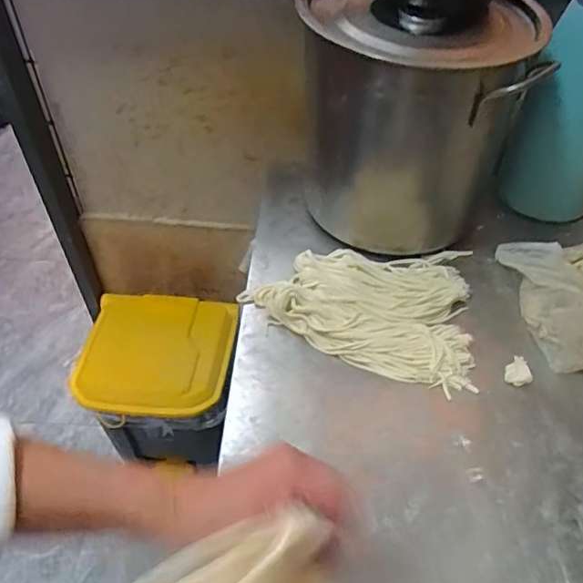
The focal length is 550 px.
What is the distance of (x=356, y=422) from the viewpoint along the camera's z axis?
0.525 metres

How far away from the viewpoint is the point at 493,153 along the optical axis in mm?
664

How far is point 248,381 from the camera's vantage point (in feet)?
1.845

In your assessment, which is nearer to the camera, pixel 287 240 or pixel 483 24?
pixel 483 24

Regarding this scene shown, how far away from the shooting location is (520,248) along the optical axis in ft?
2.197

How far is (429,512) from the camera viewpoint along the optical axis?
0.466 meters

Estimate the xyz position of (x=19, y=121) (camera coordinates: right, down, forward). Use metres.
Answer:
(-0.478, -0.296, 1.049)

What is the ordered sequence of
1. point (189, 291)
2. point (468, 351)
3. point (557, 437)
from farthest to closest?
point (189, 291) > point (468, 351) > point (557, 437)

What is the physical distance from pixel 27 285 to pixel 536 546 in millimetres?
1674

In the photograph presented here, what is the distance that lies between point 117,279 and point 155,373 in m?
0.242

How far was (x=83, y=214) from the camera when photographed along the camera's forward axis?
1076mm

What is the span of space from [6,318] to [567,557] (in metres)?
1.576

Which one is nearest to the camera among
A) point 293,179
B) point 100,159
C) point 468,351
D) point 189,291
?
point 468,351

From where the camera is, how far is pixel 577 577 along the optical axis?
1.379 feet

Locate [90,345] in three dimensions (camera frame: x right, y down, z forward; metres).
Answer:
(-0.382, 0.108, 1.082)

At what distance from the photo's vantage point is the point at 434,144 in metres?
0.612

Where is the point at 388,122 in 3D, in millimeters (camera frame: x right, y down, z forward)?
(108, -182, 608)

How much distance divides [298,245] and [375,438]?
28.8cm

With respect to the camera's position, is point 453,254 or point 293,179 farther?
point 293,179

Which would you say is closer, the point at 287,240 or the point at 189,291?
the point at 287,240

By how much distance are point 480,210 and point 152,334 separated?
649mm

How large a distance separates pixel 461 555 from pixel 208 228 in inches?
30.58

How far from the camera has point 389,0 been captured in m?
0.612
